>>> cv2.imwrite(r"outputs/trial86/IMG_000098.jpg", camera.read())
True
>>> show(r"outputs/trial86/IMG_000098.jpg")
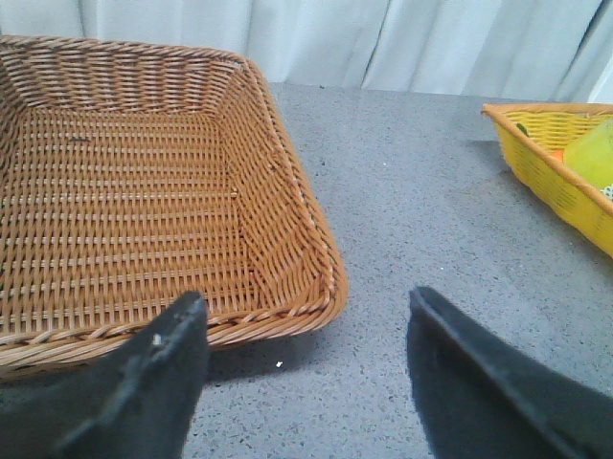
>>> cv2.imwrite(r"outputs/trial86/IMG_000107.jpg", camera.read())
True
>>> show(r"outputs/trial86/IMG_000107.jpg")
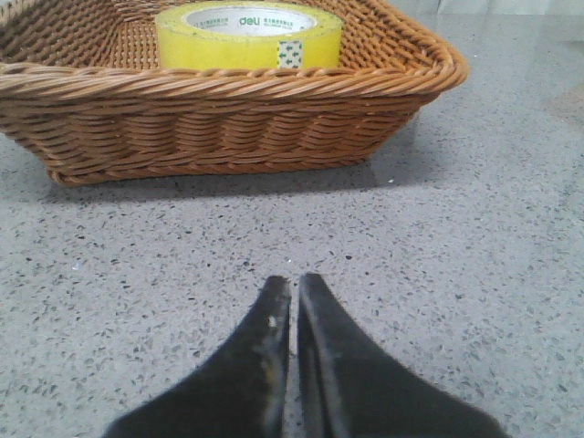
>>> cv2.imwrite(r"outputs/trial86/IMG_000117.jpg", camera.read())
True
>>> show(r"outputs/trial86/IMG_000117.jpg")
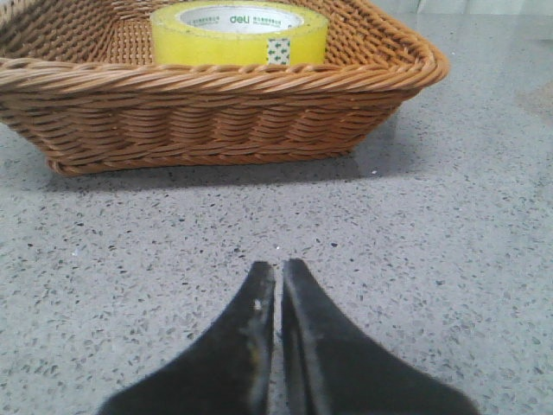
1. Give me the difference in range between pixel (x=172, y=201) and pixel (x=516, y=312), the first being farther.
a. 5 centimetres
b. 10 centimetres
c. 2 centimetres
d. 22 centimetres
a
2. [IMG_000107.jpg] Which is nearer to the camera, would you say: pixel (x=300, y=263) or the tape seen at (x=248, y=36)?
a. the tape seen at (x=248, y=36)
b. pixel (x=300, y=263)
b
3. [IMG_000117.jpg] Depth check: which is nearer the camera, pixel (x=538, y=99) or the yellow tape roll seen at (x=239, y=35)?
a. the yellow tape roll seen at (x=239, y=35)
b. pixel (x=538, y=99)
a
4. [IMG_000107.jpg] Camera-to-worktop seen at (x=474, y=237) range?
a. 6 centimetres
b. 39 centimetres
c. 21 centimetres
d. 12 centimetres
c
